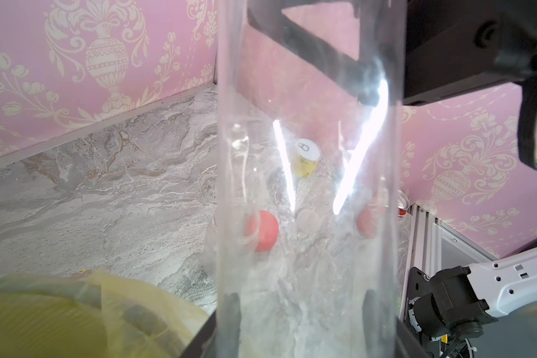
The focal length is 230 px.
For the hand to aim right at the lid near <308, 148>, up or down according to its camera? Up from the camera's view.
How far is the lid near <308, 148> from me, looking through this camera? I'd estimate 2.7 inches.
